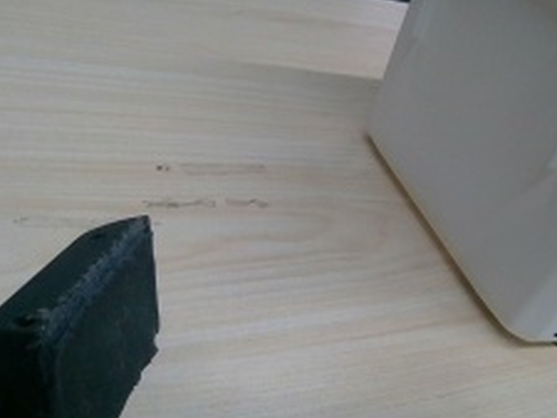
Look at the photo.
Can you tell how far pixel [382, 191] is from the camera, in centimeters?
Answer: 27.1
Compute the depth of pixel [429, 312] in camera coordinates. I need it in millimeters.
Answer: 212
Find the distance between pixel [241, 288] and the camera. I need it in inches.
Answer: 7.8
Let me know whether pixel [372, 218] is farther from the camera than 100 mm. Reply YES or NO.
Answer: YES
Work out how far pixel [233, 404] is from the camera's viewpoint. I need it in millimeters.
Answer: 163
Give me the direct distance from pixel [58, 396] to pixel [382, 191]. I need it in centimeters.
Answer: 22.2
